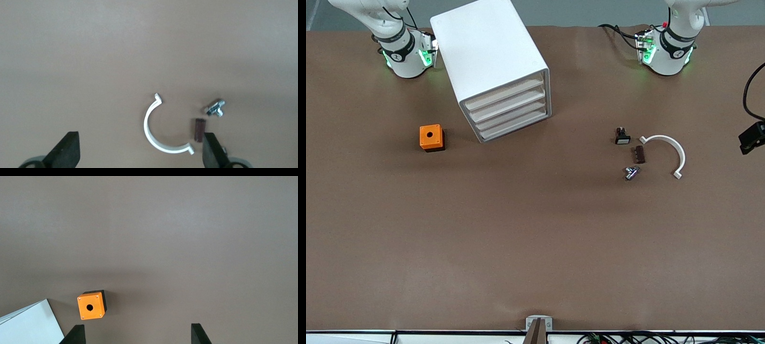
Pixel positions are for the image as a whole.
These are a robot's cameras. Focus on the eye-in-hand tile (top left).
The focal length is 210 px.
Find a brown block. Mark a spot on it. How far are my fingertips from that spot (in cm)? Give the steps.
Where the fingertips would meet: at (141, 144), depth ≈ 16.4 cm
Brown block: at (199, 128), depth ≈ 58.0 cm
Ahead = object depth − fingertip depth = 58.0 − 16.4 = 41.6 cm
Right of the fingertips ≈ 13.5 cm
Down from the fingertips ≈ 11.3 cm
Distance = √(ahead² + right² + down²) = √(41.6² + 13.5² + 11.3²) = 45.2 cm
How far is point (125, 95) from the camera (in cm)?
61.2
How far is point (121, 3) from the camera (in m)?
0.58
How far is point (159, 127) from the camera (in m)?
0.61
